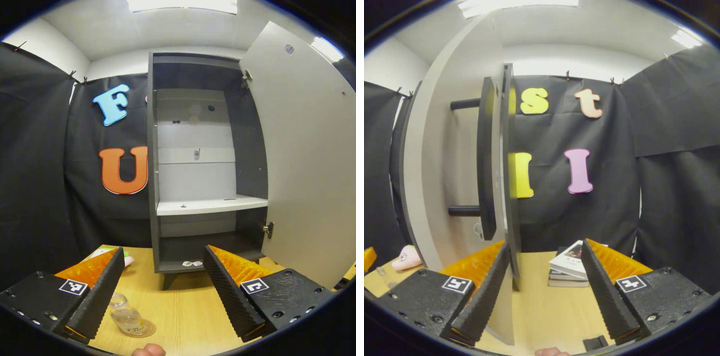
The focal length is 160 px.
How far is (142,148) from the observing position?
0.83m

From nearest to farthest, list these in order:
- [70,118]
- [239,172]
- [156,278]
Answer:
[156,278]
[239,172]
[70,118]

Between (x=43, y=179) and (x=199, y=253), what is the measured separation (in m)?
0.84

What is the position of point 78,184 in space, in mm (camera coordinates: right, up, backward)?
(-577, -45, -788)

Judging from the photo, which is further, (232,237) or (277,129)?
(232,237)

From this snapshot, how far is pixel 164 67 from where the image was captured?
44.1 cm

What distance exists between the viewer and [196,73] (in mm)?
496

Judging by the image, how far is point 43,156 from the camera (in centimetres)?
61.3

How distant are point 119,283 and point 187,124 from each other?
0.77 metres

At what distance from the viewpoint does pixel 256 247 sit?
444 mm

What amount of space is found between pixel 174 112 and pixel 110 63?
4.511ft

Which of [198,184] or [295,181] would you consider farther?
[198,184]

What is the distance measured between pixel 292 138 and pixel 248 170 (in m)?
0.26

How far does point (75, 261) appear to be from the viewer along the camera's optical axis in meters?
0.72

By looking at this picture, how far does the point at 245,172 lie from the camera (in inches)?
22.92

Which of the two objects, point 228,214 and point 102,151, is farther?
point 102,151

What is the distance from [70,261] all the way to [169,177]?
2.840ft

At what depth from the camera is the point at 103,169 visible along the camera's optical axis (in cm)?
81.3

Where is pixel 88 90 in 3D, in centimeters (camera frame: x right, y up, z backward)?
(-61.7, 70.8, -82.6)

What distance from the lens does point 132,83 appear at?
0.86 metres

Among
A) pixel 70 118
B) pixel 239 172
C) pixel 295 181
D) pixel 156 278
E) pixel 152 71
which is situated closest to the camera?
pixel 295 181

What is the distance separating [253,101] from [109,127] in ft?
2.56

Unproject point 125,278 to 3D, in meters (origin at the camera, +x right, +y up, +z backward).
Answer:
(-0.189, -0.436, -0.460)
